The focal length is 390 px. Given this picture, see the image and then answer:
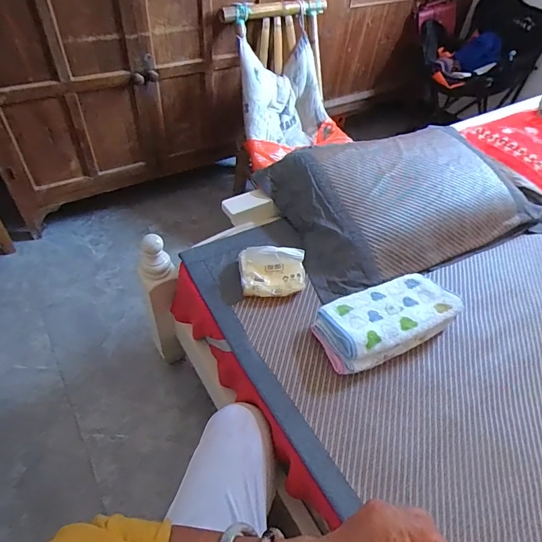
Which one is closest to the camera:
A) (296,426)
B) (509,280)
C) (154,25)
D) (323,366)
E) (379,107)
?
(296,426)

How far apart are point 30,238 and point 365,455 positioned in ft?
4.34

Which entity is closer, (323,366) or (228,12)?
(323,366)

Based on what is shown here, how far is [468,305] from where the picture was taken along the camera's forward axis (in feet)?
2.67

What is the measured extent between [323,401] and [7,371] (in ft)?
3.07

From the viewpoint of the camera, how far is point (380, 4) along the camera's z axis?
1.66 meters

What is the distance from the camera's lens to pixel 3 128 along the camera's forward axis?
125.1 cm

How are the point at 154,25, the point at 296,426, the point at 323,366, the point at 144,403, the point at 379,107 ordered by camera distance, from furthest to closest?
1. the point at 379,107
2. the point at 154,25
3. the point at 144,403
4. the point at 323,366
5. the point at 296,426

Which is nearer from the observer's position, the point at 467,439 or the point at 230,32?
the point at 467,439

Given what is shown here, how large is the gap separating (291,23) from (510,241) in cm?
105.2

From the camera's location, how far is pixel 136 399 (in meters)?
1.13

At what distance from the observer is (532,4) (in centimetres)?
172.9

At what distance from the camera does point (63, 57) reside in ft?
3.71

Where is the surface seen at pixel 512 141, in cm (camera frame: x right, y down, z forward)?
(70.8, -38.0, 114.3)

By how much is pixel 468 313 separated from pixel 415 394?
0.23 metres

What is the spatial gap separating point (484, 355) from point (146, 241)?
0.71 m

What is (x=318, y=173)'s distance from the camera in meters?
0.87

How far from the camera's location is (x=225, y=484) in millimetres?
553

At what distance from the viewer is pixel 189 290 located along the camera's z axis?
2.631ft

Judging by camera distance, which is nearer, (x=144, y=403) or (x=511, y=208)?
(x=511, y=208)

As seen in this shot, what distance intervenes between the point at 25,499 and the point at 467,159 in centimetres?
133.2

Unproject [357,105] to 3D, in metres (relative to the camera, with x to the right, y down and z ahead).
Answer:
(0.438, -0.836, 1.971)

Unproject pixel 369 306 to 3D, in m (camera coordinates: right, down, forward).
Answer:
(0.181, 0.066, 0.716)
